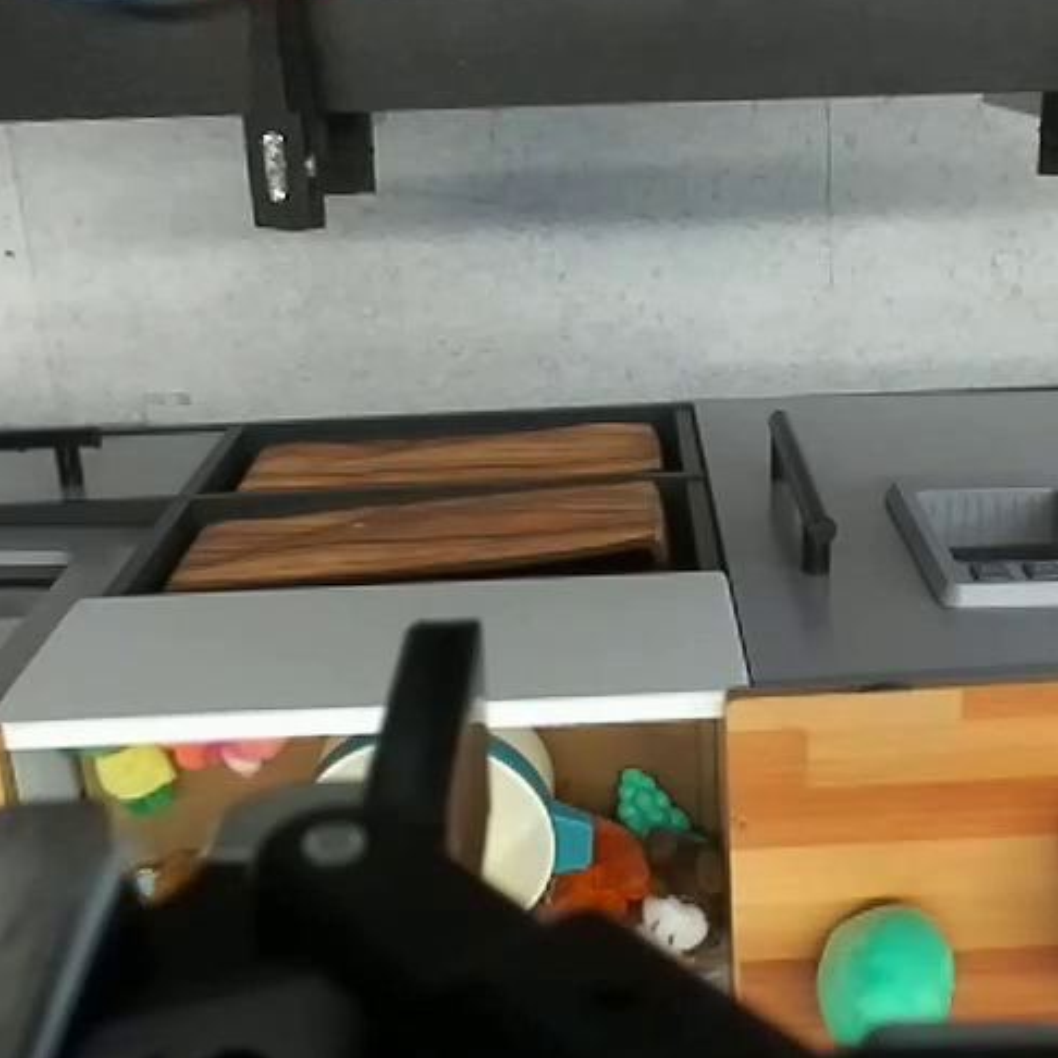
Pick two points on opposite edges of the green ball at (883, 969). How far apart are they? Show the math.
True size ≈ 6.4 cm
Edges: (816, 987), (951, 952)
Size in pixels = √((951 - 816)² + (987 - 952)²) = 139 px
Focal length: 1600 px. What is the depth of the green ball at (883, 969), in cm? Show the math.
Depth = focal length × true size / size in pixels = 1600 × 6.4 / 139 = 73.7 cm
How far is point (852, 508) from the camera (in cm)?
100.2
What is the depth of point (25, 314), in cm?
124.7
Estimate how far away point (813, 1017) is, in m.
0.76
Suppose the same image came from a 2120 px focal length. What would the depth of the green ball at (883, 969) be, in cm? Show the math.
Depth = focal length × true size / size in pixels = 2120 × 6.4 / 139 = 97.6 cm
